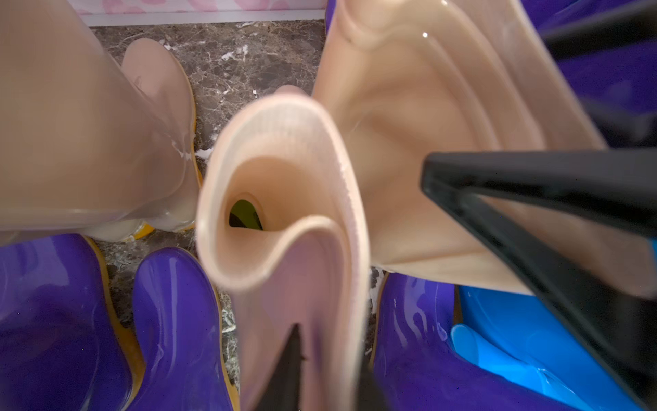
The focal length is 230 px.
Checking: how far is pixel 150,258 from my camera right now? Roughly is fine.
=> 26 centimetres
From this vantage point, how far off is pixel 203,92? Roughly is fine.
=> 34 centimetres
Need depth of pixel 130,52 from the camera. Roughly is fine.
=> 30 centimetres
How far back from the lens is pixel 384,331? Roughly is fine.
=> 29 centimetres
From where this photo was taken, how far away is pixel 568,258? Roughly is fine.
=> 7 centimetres
